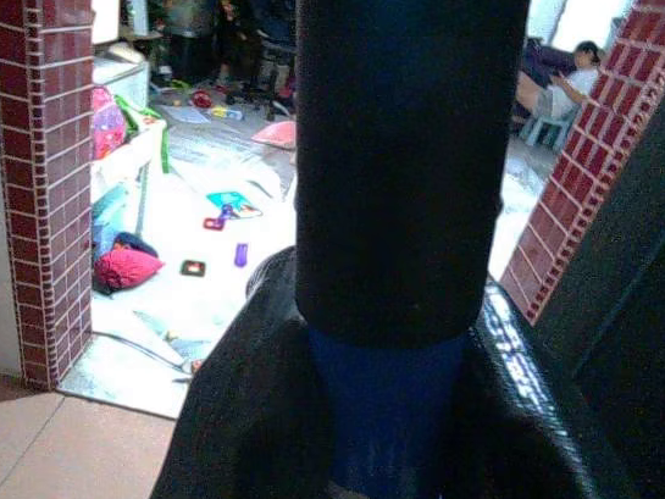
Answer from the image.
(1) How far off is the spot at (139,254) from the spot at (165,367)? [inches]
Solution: Estimated: 16 in.
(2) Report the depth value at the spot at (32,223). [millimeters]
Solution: Looks like 841 mm.
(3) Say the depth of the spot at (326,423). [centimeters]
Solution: Approximately 6 cm.
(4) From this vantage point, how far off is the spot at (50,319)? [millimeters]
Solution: Somewhere near 950 mm.
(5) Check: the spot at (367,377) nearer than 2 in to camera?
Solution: no
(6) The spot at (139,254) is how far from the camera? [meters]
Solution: Approximately 1.42 m.
